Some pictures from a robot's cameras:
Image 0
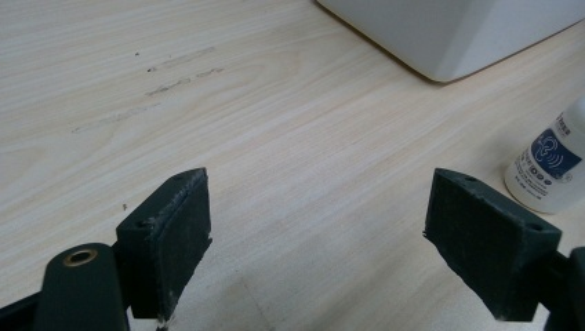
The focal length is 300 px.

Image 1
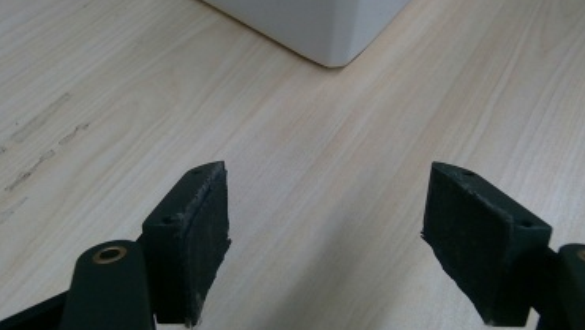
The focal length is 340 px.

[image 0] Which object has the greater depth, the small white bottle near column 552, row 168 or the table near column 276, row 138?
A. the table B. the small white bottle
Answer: A. the table
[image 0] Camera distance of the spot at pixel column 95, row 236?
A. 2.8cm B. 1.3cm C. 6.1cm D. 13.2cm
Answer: D. 13.2cm
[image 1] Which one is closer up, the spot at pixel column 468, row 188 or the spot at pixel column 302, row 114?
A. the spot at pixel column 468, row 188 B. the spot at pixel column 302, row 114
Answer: A. the spot at pixel column 468, row 188
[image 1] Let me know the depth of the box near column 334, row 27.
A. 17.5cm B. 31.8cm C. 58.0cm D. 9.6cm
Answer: A. 17.5cm
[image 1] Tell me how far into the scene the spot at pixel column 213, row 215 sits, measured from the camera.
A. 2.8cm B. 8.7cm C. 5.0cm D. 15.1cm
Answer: B. 8.7cm
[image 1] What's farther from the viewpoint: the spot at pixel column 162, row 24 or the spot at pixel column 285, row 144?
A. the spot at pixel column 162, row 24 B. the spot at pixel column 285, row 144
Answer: A. the spot at pixel column 162, row 24
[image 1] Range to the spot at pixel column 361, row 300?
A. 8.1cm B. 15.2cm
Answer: B. 15.2cm
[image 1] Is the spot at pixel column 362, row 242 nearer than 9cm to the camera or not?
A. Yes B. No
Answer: B. No
